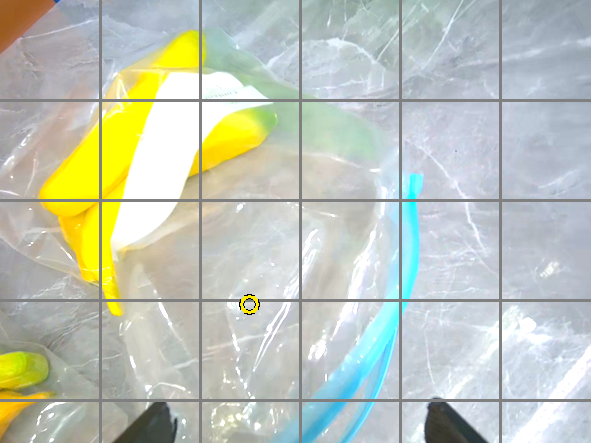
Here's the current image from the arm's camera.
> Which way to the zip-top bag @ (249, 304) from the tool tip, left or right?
Left.
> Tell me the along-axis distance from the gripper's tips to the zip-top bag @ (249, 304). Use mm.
122 mm.
